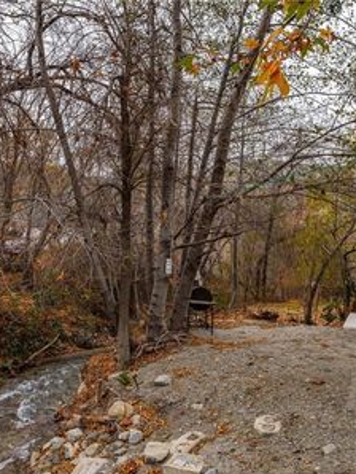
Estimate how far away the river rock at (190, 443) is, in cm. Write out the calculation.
Opposite edges: (171, 452), (203, 433)
Actual size ≈ 30.2 cm
Apparent size = √((203 - 171)² + (452 - 433)²) = 37 px
Focal length ≈ 470 px
Depth = focal length × actual size / apparent size = 470 × 30.2 / 37 = 383.6 cm
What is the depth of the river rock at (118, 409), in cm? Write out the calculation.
Opposite edges: (107, 409), (133, 409)
Actual size ≈ 27.0 cm
Apparent size = 133 - 107 = 26 px
Depth = focal length × actual size / apparent size = 470 × 27.0 / 26 = 488.1 cm
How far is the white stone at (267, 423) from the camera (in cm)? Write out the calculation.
Opposite edges: (252, 424), (281, 424)
Actual size ≈ 23.3 cm
Apparent size = 281 - 252 = 29 px
Depth = focal length × actual size / apparent size = 470 × 23.3 / 29 = 377.6 cm
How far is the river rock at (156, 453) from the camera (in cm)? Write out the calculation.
Opposite edges: (142, 452), (170, 452)
Actual size ≈ 22.1 cm
Apparent size = 170 - 142 = 28 px
Depth = focal length × actual size / apparent size = 470 × 22.1 / 28 = 371.0 cm
